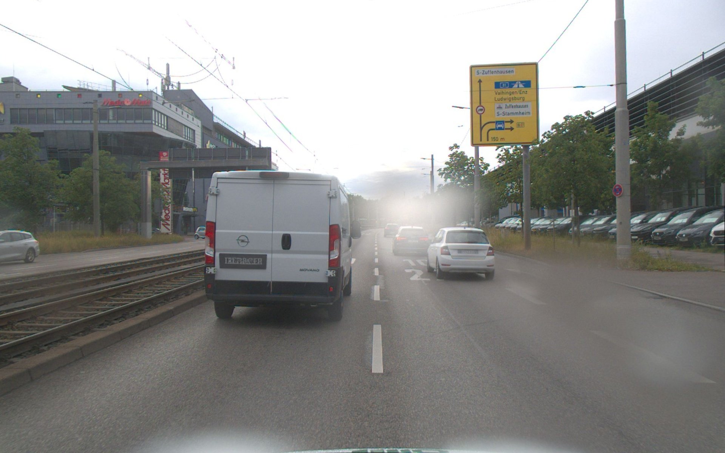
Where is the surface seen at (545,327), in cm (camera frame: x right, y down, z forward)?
(269, 152, 928)

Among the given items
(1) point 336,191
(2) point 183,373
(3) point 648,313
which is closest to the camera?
(2) point 183,373

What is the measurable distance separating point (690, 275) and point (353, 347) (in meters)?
12.8

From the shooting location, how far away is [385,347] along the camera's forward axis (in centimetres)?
751

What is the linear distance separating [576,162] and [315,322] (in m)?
18.0

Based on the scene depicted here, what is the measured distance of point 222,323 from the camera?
8.90 metres

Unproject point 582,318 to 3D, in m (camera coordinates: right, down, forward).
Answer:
(3.59, 1.52, 10.24)

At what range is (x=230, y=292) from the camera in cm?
819

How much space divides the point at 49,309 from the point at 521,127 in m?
23.5

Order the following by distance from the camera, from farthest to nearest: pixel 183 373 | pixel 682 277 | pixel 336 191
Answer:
1. pixel 682 277
2. pixel 336 191
3. pixel 183 373

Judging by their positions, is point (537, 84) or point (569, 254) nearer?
point (569, 254)

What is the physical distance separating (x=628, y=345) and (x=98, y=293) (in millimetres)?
9991

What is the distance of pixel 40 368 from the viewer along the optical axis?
582 cm

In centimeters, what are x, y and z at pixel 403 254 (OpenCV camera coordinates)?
(168, 145, 2944)

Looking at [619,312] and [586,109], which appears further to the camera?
[586,109]

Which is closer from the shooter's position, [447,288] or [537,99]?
[447,288]

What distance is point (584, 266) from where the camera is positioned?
21074 millimetres

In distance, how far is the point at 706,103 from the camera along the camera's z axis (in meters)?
31.4

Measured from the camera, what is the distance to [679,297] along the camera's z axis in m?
13.3

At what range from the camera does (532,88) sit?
2927 cm

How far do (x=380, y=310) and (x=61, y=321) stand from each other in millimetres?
5249

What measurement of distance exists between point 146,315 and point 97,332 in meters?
1.42

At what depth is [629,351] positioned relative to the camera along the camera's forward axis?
7455 millimetres
